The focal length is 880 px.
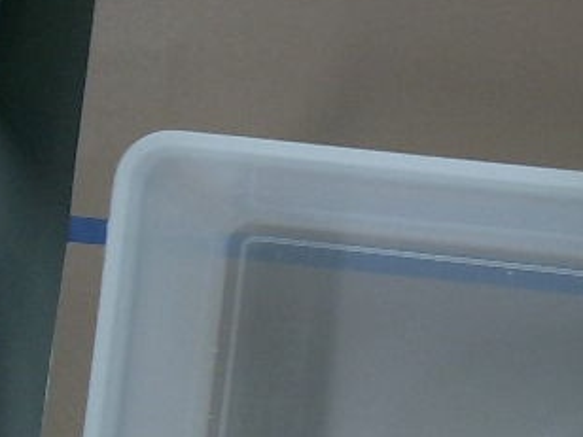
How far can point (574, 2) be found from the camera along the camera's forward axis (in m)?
0.34

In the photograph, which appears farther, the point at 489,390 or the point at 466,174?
the point at 489,390

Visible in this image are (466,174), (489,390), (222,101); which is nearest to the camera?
(466,174)

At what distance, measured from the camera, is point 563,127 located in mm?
328

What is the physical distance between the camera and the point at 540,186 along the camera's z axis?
256 millimetres

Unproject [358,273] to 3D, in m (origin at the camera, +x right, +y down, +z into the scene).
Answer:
(0.025, 0.020, 0.327)

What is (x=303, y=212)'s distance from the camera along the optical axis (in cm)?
31.8

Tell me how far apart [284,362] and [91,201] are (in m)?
0.10

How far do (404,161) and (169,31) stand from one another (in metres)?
0.14

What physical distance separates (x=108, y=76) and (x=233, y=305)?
0.10 m

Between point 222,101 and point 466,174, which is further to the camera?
point 222,101

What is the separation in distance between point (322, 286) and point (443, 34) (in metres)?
0.11

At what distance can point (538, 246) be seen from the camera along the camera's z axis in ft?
1.05

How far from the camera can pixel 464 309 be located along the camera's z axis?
0.32 meters

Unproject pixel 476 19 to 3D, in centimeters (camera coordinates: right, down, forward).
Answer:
(7.1, -7.7, 33.8)

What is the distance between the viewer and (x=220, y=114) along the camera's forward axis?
342 mm

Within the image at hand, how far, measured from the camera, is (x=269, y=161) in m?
0.25

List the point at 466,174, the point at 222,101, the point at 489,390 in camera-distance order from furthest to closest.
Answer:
the point at 222,101 > the point at 489,390 > the point at 466,174

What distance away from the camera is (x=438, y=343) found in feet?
1.05

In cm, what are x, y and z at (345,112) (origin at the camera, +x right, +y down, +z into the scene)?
(2.1, -4.1, 33.7)

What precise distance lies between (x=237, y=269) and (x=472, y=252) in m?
0.09

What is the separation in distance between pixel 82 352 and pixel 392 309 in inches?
4.59
